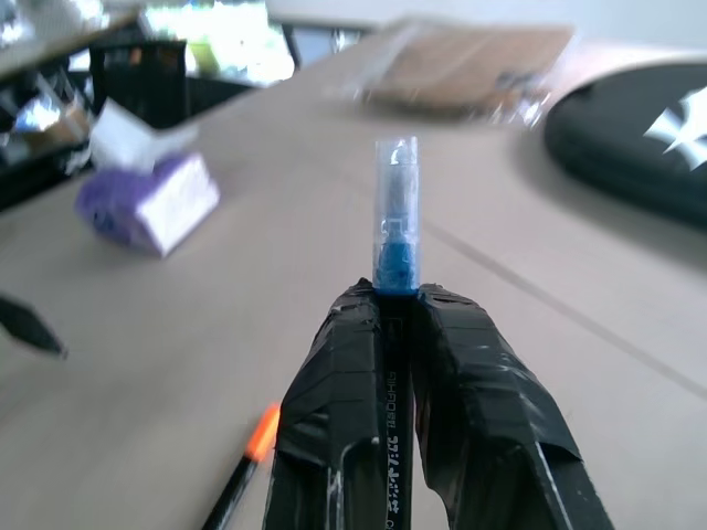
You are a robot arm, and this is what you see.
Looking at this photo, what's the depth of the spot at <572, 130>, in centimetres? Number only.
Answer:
34.8
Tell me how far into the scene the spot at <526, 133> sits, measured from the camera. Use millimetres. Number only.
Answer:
426
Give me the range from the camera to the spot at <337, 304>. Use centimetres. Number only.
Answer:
8.6
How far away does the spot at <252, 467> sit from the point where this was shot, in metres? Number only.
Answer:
0.255
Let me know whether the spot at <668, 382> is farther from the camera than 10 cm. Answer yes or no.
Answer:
Yes
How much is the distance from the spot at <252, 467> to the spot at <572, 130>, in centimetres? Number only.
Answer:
34.2
